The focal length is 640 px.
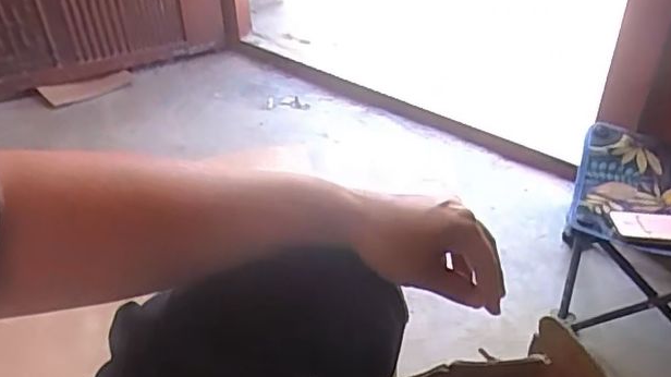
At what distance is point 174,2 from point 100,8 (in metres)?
0.156

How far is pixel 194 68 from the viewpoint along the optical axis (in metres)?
1.556

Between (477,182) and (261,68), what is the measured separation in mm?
568

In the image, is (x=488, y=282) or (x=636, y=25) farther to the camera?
(x=636, y=25)

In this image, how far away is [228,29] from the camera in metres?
1.593

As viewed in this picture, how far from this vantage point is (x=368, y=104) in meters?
1.397

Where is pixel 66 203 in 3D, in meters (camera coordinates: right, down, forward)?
(-0.143, 0.009, 0.355)

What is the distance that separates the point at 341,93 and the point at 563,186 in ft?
1.707

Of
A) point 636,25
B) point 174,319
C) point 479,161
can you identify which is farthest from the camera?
point 479,161

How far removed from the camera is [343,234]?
0.394m

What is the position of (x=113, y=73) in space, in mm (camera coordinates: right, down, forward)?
(-492, -253, 1502)

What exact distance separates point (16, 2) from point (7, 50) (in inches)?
4.32

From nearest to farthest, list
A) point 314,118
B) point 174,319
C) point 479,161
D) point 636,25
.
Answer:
point 174,319
point 636,25
point 479,161
point 314,118

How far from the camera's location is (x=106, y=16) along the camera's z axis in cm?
147.9

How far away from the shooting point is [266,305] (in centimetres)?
41.8

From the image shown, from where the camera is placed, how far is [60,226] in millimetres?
356

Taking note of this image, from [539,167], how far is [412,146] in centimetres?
25.6

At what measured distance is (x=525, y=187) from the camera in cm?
123.9

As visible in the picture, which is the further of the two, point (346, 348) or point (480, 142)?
point (480, 142)

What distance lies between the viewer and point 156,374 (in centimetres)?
42.9

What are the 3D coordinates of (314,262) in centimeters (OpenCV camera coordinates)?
(-1.3, 4.7, 40.3)

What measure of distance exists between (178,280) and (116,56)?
1250 mm

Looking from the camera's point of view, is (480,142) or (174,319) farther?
(480,142)
